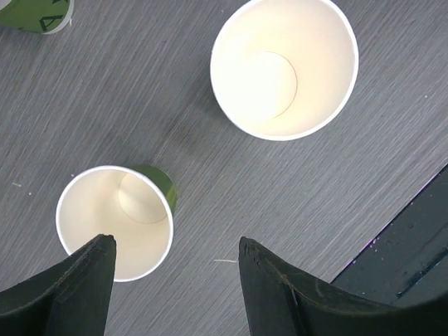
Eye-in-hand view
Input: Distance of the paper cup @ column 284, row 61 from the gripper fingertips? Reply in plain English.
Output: Roughly 222 millimetres.
